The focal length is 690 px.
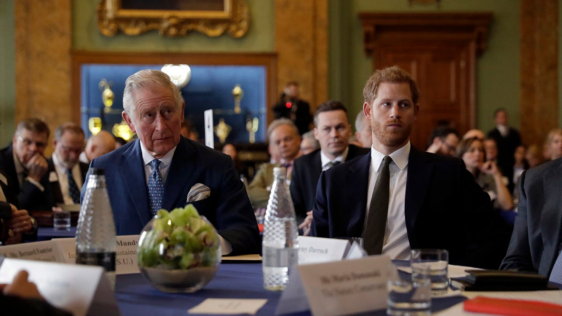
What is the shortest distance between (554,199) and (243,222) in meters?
1.14

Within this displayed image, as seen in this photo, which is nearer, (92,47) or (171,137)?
(171,137)

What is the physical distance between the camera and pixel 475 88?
1180 centimetres

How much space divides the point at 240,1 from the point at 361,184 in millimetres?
8692

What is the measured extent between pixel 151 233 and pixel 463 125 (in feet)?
35.4

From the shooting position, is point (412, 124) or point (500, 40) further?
point (500, 40)

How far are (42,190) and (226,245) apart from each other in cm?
284

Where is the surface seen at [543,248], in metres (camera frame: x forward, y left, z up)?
(2.44, -0.93, -0.32)

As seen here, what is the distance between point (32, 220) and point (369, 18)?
8720 mm

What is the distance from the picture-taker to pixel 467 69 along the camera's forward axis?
1180 centimetres

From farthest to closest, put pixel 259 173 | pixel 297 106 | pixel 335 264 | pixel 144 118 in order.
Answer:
pixel 297 106
pixel 259 173
pixel 144 118
pixel 335 264

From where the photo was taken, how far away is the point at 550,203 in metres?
2.46

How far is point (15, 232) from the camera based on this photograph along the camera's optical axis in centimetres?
332

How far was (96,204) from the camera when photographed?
1.67 m

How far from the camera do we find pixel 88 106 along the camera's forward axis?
38.4ft

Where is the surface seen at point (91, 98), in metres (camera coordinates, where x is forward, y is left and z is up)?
(11.85, 3.27, 1.03)

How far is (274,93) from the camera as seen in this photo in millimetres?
11234

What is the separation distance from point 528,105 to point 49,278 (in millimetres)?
11605

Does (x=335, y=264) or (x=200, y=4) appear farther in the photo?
(x=200, y=4)

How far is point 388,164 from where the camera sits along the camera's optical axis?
2.90 meters

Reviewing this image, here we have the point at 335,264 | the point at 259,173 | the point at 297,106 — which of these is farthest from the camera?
the point at 297,106

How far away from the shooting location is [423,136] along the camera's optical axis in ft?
38.5

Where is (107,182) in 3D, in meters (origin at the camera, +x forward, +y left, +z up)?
(2.78, 0.70, -0.10)
